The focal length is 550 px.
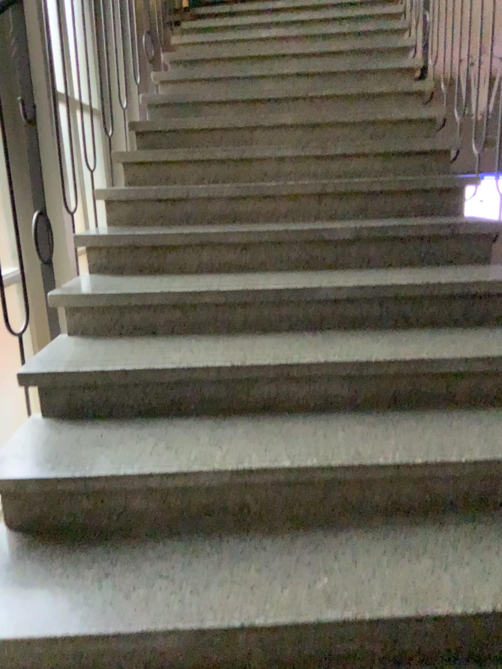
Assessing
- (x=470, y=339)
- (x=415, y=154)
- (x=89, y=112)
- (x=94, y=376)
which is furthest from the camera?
(x=415, y=154)

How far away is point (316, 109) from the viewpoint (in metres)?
3.04

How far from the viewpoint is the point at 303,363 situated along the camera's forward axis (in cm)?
160

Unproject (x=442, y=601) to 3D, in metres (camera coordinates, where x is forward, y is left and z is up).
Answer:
(1.10, -0.39, -0.55)

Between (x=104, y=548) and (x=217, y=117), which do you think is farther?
(x=217, y=117)

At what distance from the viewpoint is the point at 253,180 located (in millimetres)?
2475

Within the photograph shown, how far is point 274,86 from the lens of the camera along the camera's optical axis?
329cm

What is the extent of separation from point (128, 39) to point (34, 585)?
284 centimetres

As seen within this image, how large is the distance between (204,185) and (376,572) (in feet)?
5.83

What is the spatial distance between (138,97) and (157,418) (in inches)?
88.8

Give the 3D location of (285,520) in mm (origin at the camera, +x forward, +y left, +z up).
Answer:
(1375, -88, -482)

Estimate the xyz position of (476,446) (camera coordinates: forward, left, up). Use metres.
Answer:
(1.40, -0.57, -0.30)

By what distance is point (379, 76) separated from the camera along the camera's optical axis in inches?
129

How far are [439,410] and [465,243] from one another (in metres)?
0.77

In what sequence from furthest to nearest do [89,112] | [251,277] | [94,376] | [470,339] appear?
[89,112]
[251,277]
[470,339]
[94,376]

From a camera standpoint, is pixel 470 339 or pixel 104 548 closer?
pixel 104 548

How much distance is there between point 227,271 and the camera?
2.08m

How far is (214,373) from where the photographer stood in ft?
5.17

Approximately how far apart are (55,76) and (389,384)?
78.3 inches

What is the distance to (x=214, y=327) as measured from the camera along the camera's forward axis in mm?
1861

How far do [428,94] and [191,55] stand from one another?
5.31 ft

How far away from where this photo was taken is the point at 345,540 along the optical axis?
130 cm

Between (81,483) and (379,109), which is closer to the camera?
(81,483)
